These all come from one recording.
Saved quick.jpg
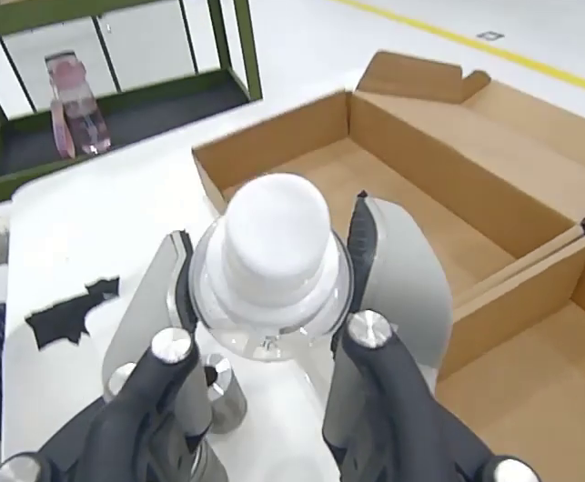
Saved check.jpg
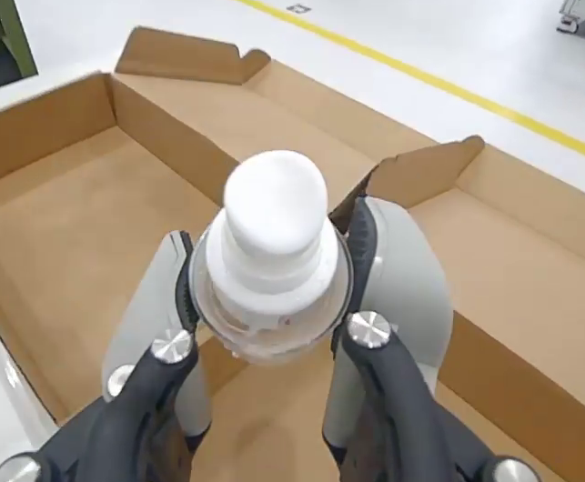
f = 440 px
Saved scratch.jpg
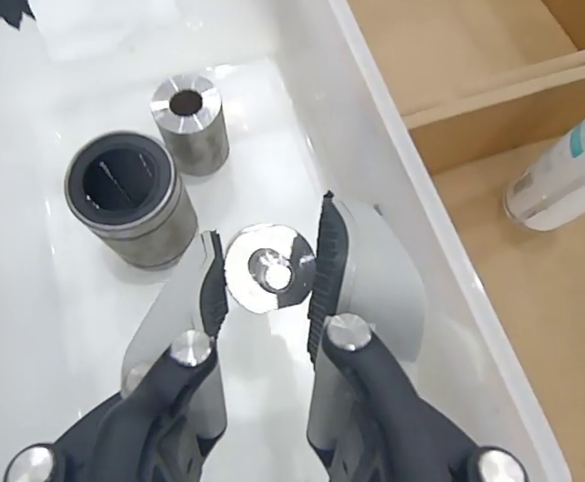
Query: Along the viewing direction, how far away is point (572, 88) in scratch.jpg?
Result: 23.3 centimetres
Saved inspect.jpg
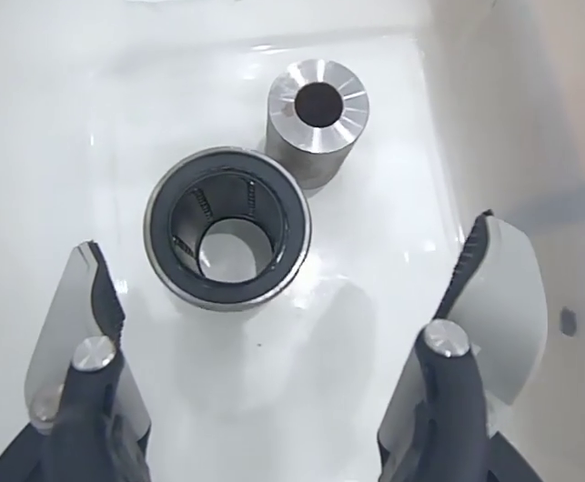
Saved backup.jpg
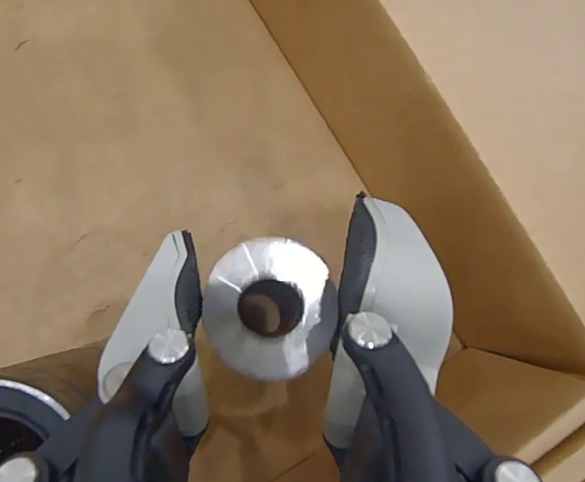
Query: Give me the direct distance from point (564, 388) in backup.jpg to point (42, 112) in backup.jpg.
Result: 20.3 centimetres
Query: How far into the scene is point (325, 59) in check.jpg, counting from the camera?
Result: 204.7 centimetres
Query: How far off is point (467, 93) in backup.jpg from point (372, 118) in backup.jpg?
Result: 3.6 centimetres
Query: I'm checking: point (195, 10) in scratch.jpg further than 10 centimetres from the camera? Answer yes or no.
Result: yes
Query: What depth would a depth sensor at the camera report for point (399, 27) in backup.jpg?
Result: 11.6 centimetres
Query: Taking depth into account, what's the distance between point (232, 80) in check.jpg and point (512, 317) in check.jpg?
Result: 45.9 centimetres
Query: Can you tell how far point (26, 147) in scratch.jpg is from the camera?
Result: 27.4 centimetres
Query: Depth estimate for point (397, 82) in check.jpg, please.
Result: 193.7 centimetres
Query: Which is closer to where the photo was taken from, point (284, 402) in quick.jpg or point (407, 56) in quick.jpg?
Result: point (284, 402) in quick.jpg
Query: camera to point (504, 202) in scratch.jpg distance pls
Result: 27.0 centimetres
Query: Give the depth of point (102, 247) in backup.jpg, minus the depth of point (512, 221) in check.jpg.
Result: -25.7 centimetres
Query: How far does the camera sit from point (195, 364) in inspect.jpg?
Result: 19.3 centimetres
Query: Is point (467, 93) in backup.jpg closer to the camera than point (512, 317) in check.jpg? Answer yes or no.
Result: yes
